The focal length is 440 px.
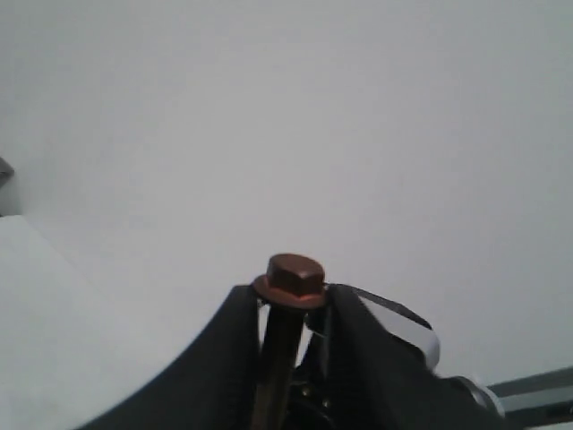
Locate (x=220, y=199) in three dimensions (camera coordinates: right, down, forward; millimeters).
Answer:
(-111, 6, 735)

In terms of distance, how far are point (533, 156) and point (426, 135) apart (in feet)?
0.493

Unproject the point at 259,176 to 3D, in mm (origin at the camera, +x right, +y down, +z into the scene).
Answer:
(-46, -33, 732)

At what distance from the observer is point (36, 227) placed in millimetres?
753

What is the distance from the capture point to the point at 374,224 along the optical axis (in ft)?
2.288

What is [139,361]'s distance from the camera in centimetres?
63.3

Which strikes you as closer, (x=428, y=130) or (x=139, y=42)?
(x=428, y=130)

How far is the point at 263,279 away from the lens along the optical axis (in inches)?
4.47

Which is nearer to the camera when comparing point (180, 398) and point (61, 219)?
point (180, 398)

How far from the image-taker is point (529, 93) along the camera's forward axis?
0.653 m

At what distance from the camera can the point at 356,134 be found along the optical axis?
71.1 cm

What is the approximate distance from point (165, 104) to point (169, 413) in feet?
2.437

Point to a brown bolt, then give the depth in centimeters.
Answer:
(288, 277), 10.8 centimeters

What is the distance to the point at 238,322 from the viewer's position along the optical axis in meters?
0.093

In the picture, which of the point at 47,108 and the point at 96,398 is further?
the point at 47,108

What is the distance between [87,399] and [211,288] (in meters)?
0.268

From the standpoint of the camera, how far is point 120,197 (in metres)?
0.749

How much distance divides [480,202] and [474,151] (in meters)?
0.076
